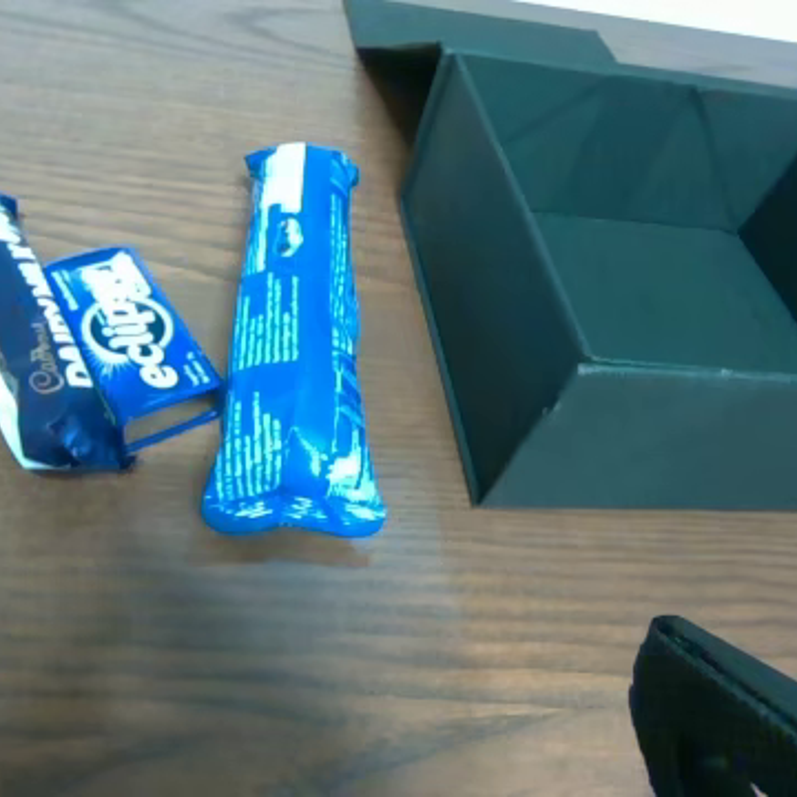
### What would you say the width of the blue Eclipse pack seen at column 149, row 366 is, in millimeters?
36 millimeters

### how far away is the blue Eclipse pack seen at column 149, row 366 from the camera in this shot
Give it in millimeters.
245 millimeters

### Along the viewing direction, how far away is the blue packet seen at column 291, row 474, in millimeters?
221 millimeters

